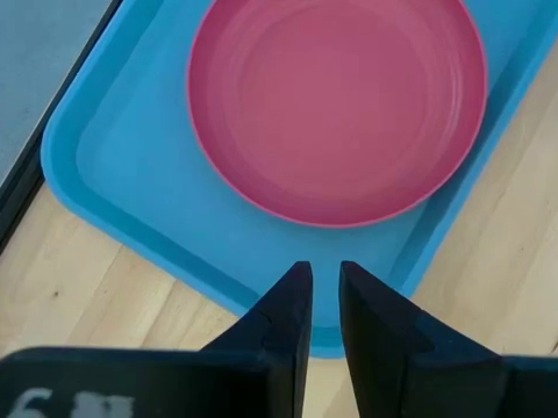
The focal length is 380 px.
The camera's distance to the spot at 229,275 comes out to 33 cm.
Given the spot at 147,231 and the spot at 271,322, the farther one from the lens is the spot at 147,231.
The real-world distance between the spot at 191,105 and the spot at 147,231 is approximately 12 cm.
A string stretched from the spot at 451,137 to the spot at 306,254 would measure 16 cm.
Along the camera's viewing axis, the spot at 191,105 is 32 cm out.
